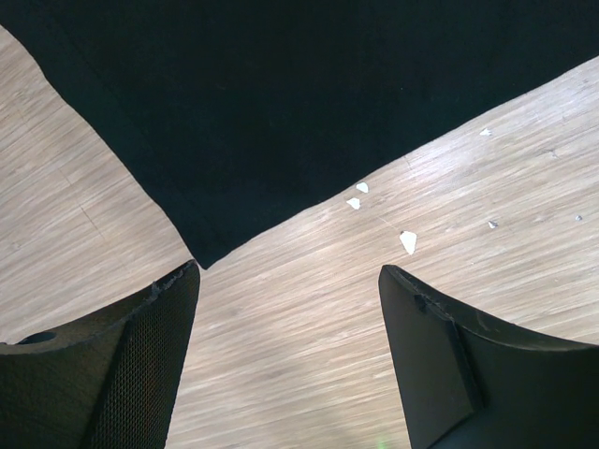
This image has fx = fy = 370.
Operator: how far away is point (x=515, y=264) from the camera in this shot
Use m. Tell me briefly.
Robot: Roughly 0.218 metres.
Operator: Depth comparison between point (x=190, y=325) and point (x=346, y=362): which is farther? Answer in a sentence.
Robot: The more distant is point (x=346, y=362).
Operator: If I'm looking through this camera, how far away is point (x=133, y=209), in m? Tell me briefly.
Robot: Around 0.217 metres.
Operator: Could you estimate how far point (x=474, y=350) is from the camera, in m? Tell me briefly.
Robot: Approximately 0.073 metres.
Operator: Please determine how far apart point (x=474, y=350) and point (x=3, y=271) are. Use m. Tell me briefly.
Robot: roughly 0.299 metres
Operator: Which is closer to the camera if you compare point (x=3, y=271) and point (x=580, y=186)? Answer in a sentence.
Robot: Point (x=580, y=186) is closest.
